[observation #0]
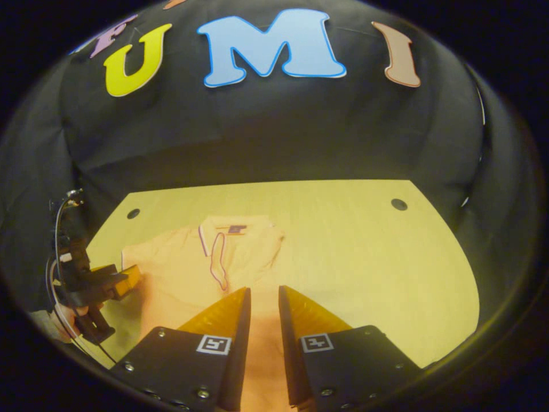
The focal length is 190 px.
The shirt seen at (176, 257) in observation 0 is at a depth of 344 mm.
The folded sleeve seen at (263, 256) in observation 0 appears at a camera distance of 338 mm.
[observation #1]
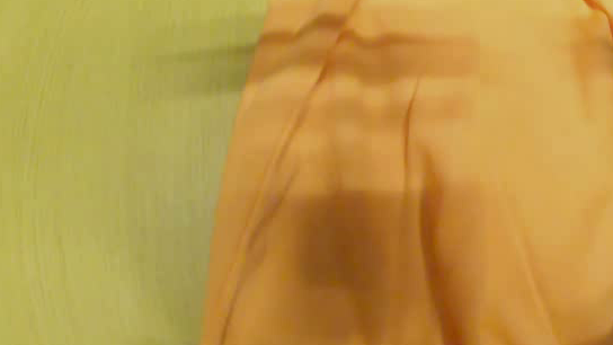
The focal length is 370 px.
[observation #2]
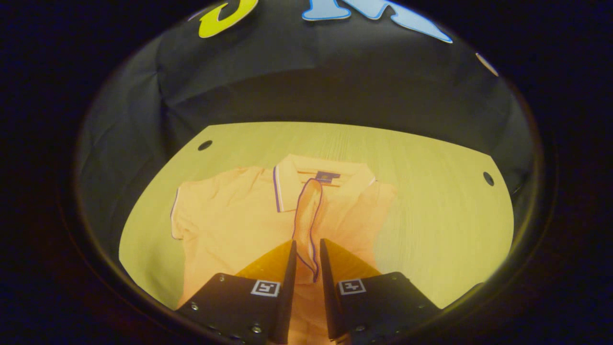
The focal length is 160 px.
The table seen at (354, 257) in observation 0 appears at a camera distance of 332 mm.
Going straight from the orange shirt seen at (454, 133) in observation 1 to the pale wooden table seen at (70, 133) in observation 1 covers 185 mm.
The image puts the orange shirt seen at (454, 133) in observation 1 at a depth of 154 mm.
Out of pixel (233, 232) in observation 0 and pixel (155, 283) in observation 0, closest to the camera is pixel (155, 283) in observation 0.
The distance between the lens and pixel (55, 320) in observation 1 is 135 mm.
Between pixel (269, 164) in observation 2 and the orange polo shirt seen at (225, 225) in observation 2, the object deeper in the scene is pixel (269, 164) in observation 2.
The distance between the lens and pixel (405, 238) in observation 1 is 146 mm.
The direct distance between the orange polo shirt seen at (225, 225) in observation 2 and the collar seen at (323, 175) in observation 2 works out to 186 mm.
